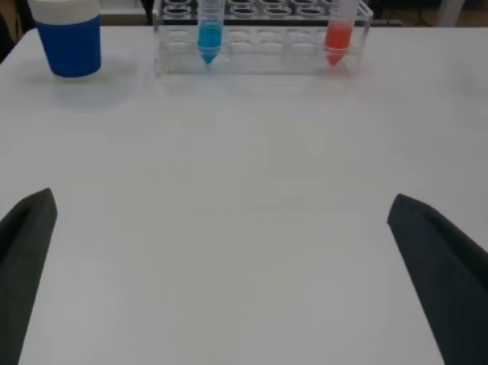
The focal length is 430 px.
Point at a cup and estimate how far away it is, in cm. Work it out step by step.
Pixel: (65, 5)
Opposite edges: (38, 32), (99, 31)
Apparent span = √((99 - 38)² + (32 - 31)²) = 61 px
Physical span ≈ 6.3 cm
Depth = focal length × physical span / apparent span = 430 × 6.3 / 61 = 44.4 cm
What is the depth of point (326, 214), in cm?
32.7
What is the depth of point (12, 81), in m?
0.487
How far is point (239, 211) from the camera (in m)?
0.329
